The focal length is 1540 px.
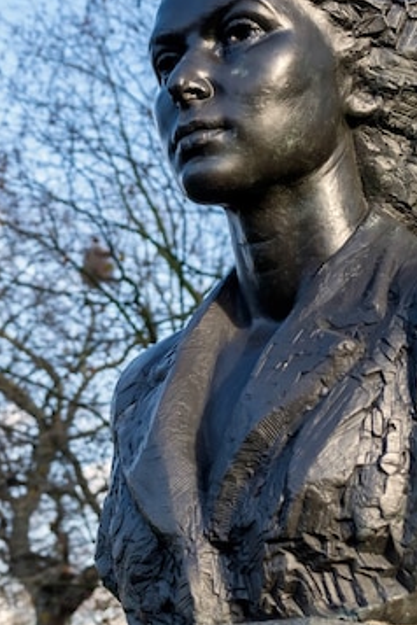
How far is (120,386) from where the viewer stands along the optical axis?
4.01 m

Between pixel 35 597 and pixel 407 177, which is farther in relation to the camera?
pixel 35 597

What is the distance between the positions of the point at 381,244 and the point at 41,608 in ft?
28.7

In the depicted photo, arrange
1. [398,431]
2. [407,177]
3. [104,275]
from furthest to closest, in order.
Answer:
[104,275] → [407,177] → [398,431]

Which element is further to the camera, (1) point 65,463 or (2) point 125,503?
(1) point 65,463

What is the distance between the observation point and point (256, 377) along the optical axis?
3.33 metres

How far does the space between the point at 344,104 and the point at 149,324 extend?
290 inches

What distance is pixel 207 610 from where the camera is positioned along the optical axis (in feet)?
10.4

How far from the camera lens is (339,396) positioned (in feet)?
10.5

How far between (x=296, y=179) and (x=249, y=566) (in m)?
0.94

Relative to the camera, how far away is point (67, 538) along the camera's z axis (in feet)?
38.8

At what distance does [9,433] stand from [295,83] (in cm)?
883

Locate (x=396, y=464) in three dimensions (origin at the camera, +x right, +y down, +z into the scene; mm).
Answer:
(378, 306, 3086)

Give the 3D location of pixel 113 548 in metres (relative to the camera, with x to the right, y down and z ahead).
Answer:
(-0.22, 0.54, 3.58)

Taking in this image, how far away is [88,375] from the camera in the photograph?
1184 cm

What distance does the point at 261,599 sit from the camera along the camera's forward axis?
3105 millimetres

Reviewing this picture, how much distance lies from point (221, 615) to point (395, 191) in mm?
1148

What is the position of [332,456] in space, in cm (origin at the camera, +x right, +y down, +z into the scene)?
(25, 29, 309)

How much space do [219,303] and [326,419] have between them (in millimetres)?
717

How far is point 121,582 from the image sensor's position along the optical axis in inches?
138

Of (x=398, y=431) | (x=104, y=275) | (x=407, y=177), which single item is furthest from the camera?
(x=104, y=275)

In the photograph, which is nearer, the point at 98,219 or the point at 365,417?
the point at 365,417

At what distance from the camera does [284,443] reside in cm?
322
